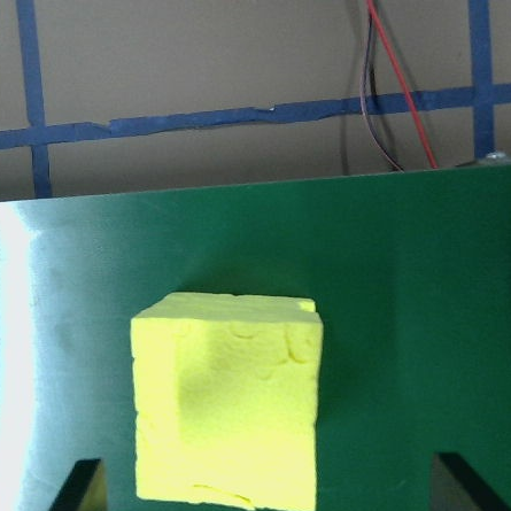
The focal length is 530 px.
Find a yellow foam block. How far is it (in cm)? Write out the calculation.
Pixel: (226, 402)
Endpoints: (133, 398), (317, 405)
Size in pixels = √((317 − 133)² + (405 − 398)²) = 184 px
Real size ≈ 6.3 cm
Depth = focal length × real size / size in pixels = 530 × 6.3 / 184 = 18.1 cm
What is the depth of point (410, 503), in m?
0.22
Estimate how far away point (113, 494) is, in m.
0.23
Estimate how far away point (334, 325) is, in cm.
22.0
